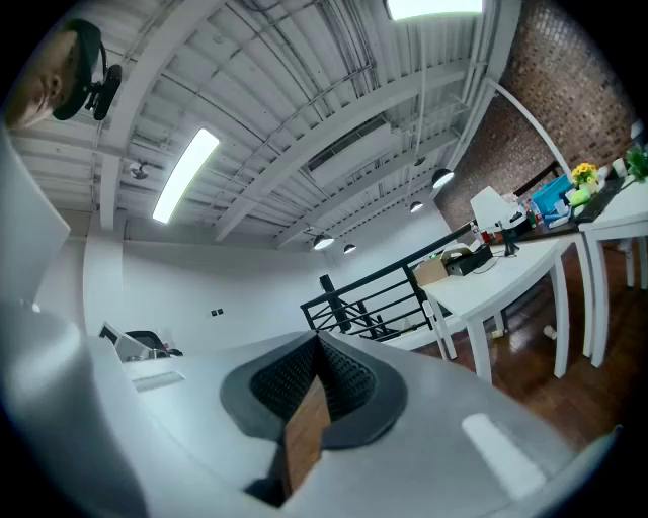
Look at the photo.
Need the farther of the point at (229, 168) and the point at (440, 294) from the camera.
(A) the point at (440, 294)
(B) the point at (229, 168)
(B) the point at (229, 168)
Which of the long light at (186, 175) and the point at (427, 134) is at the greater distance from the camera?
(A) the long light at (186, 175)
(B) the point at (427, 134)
(B) the point at (427, 134)
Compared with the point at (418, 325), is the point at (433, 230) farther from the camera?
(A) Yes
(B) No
(A) Yes
